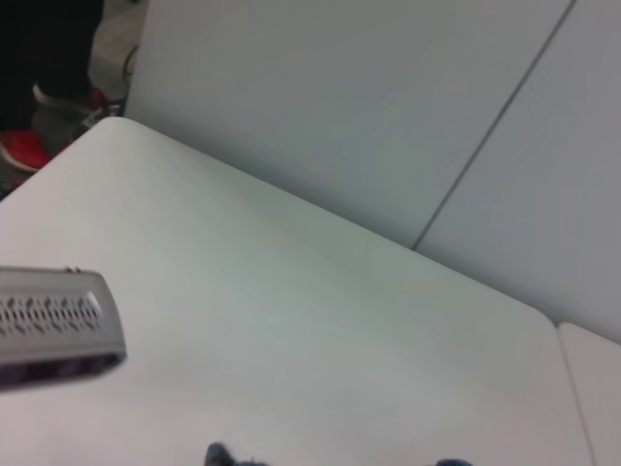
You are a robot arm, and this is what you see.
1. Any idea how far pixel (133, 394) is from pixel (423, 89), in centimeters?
42.2cm.
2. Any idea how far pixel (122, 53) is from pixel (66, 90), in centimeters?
48.5cm.
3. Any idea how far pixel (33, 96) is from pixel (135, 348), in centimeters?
145.8cm.
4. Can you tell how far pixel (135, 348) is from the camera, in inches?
17.5in.
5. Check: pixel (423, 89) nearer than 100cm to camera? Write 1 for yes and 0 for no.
1
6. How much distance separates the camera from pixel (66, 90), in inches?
69.3in.
